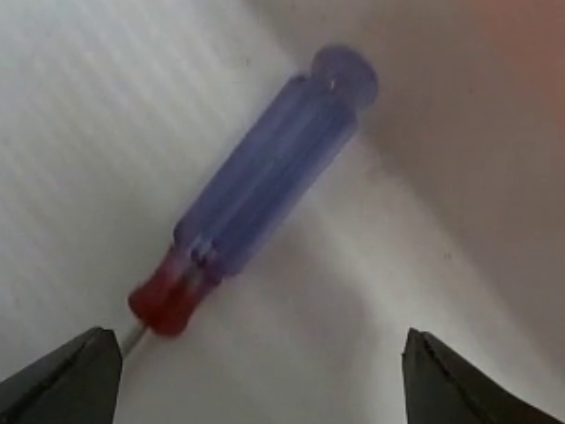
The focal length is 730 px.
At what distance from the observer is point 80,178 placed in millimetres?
166

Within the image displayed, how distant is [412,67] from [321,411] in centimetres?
8.5

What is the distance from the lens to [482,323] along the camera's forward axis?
0.173 metres

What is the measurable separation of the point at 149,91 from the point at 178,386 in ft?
0.230

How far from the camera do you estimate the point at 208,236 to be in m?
0.158

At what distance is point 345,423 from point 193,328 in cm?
4.5

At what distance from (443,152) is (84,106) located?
81 mm

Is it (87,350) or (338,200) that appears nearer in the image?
(87,350)

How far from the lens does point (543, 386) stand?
176mm

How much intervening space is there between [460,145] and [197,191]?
60 millimetres

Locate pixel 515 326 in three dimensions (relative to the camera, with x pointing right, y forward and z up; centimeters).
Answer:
(5.6, 17.3, -2.8)

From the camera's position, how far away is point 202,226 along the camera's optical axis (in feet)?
0.520

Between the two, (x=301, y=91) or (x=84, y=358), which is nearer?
(x=84, y=358)

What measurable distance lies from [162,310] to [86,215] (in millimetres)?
28

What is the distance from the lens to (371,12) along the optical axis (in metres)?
0.160

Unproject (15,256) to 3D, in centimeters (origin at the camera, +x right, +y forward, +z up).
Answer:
(-6.2, 16.9, -1.0)

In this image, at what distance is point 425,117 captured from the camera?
164 millimetres

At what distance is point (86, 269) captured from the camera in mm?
169

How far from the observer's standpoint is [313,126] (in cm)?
15.4

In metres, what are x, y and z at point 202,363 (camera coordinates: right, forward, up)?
(-0.019, 0.174, -0.037)

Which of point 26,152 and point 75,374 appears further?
point 26,152
